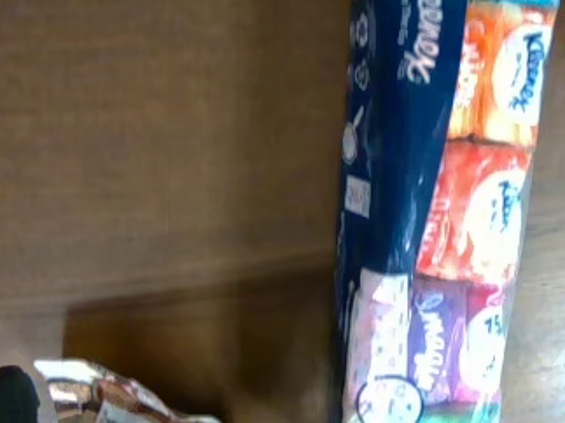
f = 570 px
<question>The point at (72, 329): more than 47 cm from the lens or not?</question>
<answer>No.</answer>
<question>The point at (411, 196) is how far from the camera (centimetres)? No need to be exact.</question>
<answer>20</answer>
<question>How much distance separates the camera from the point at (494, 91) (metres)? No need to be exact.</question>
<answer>0.20</answer>
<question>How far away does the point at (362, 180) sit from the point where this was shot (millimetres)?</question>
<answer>222</answer>
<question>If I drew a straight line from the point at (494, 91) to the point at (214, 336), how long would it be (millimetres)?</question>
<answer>171</answer>
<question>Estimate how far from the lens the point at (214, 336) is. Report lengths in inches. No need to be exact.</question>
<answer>11</answer>
